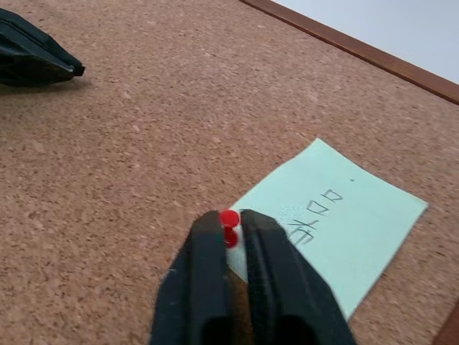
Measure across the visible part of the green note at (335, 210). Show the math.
True size ≈ 5.3 cm
Edges: (285, 162), (388, 262)
Size in the image = sqrt((388 - 285)^2 + (262 - 162)^2) = 144 px
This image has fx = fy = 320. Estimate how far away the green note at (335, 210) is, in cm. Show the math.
Depth = focal length * true size / size in the image = 320 * 5.3 / 144 = 11.8 cm
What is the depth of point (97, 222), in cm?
10.8
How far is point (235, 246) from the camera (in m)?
0.104
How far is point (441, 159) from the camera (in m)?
0.144
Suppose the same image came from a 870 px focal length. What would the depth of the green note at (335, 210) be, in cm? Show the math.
Depth = focal length * true size / size in the image = 870 * 5.3 / 144 = 32.0 cm
